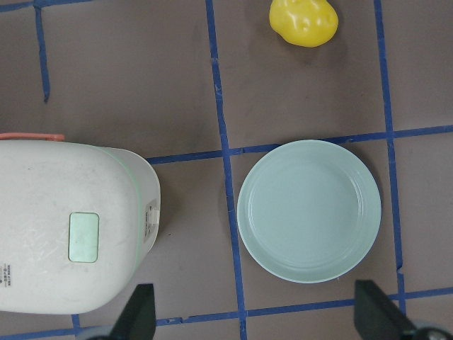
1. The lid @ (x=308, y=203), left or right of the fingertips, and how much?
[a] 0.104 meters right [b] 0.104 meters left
a
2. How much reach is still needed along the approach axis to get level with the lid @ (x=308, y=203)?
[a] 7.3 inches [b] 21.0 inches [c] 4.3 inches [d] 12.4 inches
d
